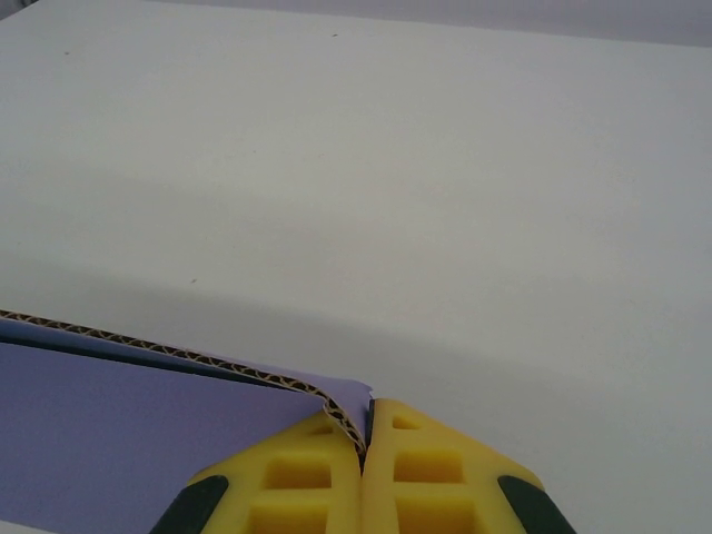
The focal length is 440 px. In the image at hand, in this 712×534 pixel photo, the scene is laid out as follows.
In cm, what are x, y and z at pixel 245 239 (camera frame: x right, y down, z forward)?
(-7.5, -1.8, 28.9)

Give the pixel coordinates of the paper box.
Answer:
[134,434]

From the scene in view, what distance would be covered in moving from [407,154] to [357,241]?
0.322 ft

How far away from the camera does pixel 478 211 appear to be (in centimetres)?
29.5

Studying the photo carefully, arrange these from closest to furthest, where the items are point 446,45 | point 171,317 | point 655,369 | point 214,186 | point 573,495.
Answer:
1. point 573,495
2. point 655,369
3. point 171,317
4. point 214,186
5. point 446,45

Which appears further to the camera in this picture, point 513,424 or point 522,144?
point 522,144

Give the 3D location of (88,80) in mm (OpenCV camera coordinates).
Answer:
(-276, -190, 440)

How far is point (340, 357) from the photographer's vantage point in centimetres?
23.2

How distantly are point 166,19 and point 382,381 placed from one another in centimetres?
53.6

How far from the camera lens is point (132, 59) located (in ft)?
1.523

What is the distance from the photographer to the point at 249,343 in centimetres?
24.0

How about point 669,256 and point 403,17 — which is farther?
point 403,17

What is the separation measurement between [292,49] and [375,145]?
0.638 feet

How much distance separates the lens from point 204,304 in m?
0.258

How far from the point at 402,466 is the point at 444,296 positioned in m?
0.187

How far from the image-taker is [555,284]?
25.5cm

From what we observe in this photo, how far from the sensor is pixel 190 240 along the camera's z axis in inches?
11.45

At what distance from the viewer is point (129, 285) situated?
10.63 inches
